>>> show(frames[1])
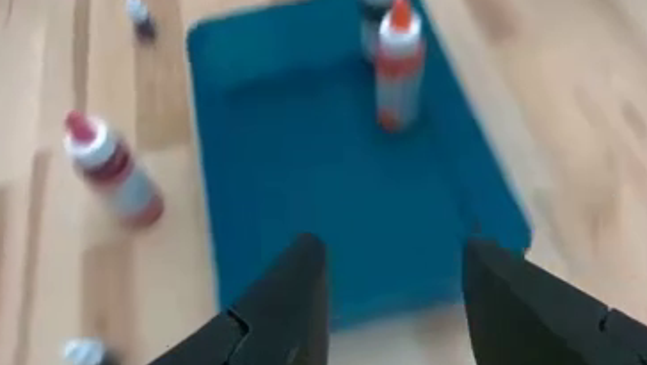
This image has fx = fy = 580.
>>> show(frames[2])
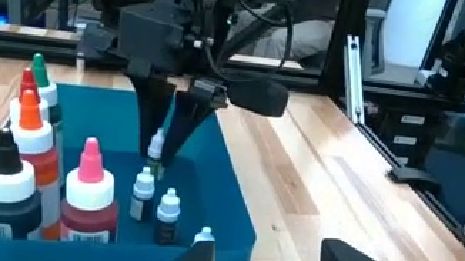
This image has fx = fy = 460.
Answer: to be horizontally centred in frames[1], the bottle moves right.
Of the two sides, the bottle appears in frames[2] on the left.
